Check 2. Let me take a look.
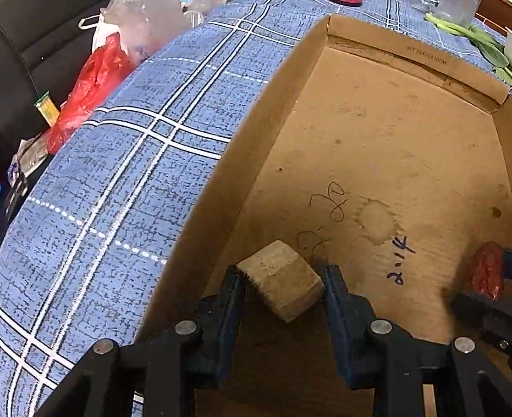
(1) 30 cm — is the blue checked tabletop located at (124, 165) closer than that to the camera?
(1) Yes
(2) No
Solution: 1
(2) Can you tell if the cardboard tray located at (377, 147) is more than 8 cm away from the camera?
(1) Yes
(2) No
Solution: 1
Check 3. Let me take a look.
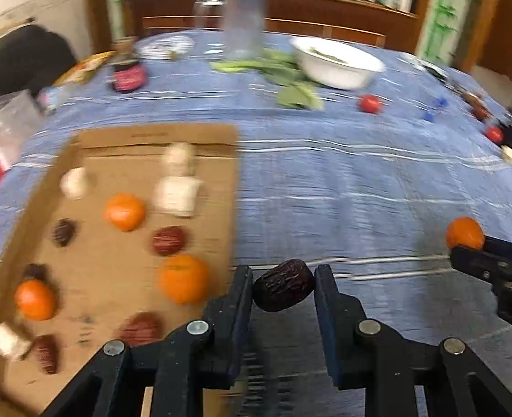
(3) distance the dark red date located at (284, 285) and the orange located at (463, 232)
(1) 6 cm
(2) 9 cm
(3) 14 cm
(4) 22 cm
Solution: 3
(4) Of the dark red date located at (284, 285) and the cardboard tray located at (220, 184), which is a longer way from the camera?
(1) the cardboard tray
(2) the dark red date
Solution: 1
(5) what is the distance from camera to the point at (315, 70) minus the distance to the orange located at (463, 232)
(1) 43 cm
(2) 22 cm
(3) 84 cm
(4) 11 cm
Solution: 2
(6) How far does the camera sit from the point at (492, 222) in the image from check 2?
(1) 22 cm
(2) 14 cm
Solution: 2
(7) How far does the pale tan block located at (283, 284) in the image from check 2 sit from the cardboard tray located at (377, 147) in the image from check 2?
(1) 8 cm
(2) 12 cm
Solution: 2
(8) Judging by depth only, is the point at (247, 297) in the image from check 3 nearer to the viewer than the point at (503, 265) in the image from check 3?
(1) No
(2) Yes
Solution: 2
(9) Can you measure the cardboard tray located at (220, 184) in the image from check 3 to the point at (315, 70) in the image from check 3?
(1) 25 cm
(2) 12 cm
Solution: 1
